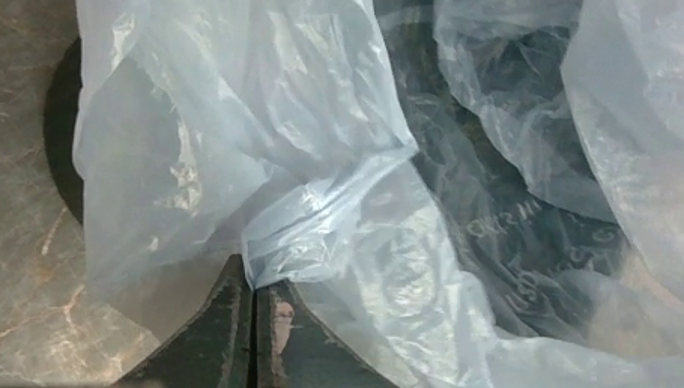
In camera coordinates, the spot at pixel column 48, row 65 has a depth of 39.4cm.
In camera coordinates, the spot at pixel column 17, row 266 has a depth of 37.6cm.
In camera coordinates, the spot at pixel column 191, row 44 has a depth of 13.2cm.
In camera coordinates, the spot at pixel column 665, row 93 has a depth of 23.5cm.
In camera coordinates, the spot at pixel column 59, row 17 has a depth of 39.9cm.
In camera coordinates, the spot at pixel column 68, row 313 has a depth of 39.6cm.
